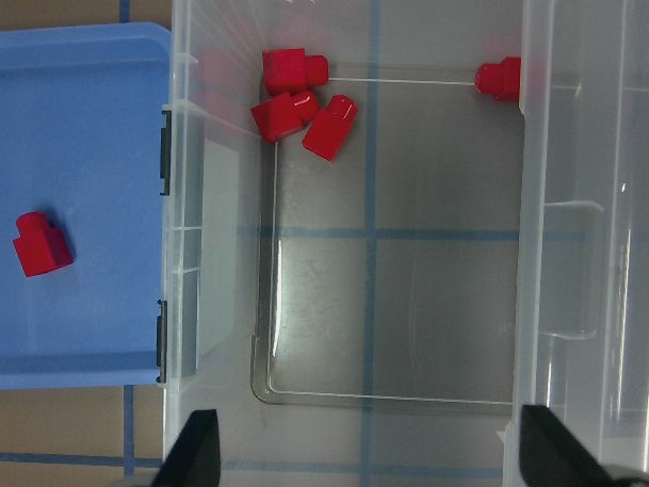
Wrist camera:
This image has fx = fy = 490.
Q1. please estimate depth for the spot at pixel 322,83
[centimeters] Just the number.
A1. 45.5

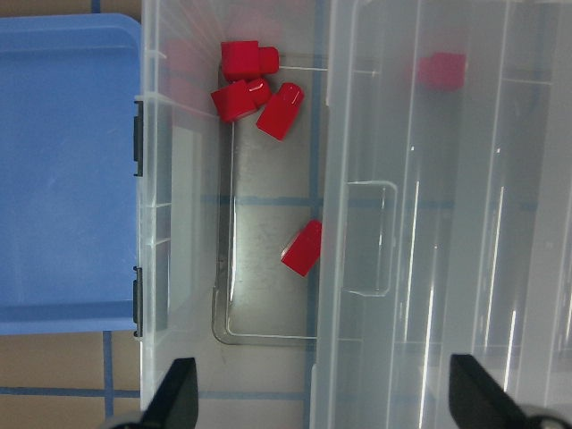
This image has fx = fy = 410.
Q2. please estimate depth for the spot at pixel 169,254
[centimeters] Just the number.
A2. 33.5

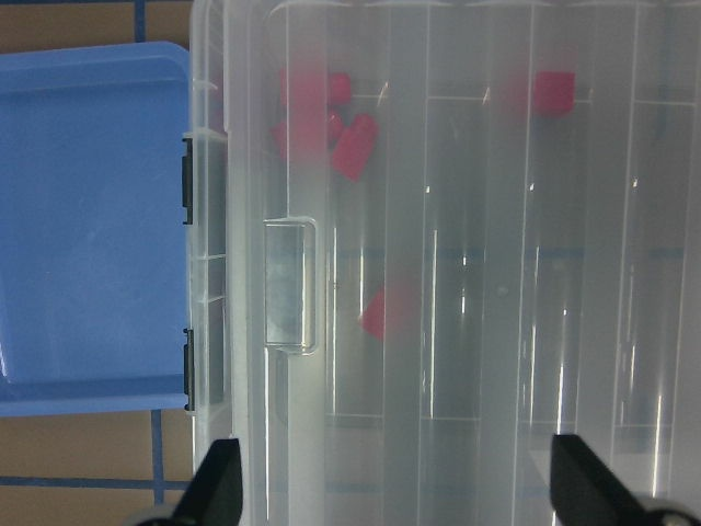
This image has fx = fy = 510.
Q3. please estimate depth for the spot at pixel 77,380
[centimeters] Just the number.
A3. 51.4

